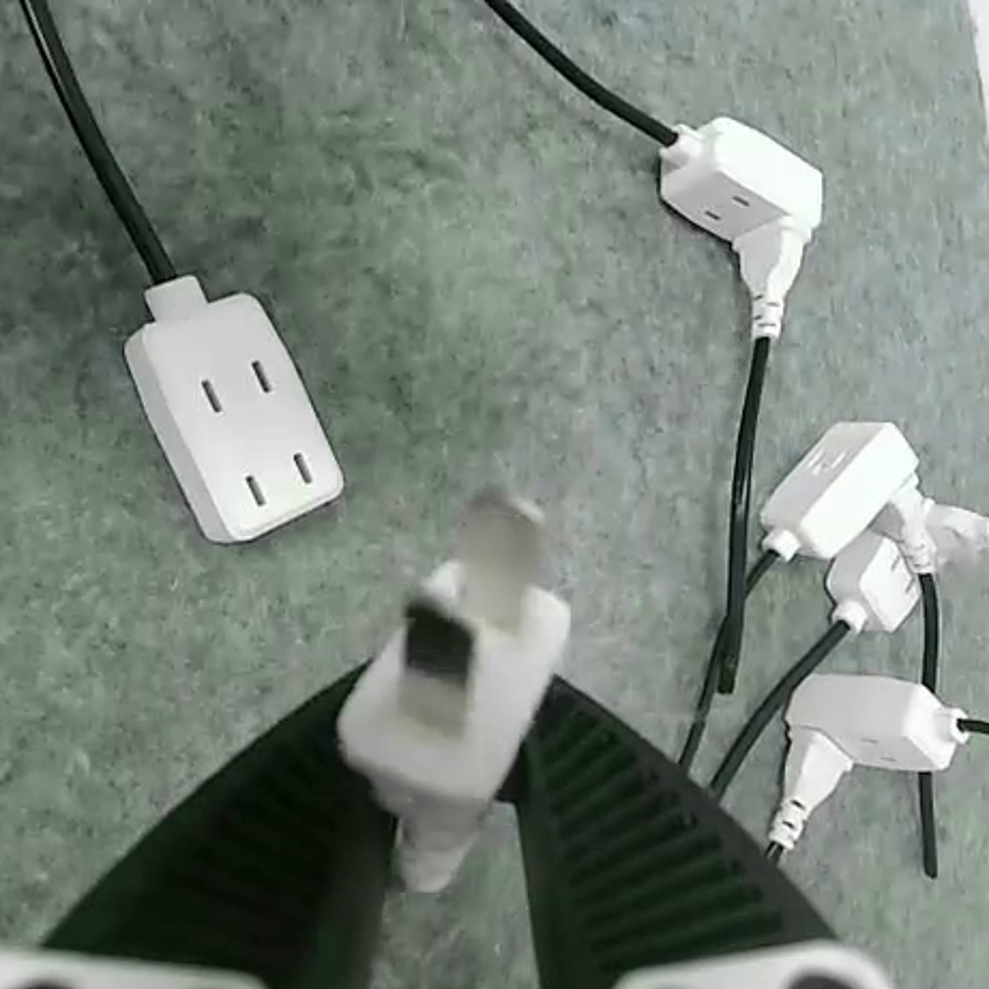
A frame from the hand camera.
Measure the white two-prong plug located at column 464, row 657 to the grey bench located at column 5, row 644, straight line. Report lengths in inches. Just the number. 5
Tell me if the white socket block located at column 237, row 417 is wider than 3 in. No.
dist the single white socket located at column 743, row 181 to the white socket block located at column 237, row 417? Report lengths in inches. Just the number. 7
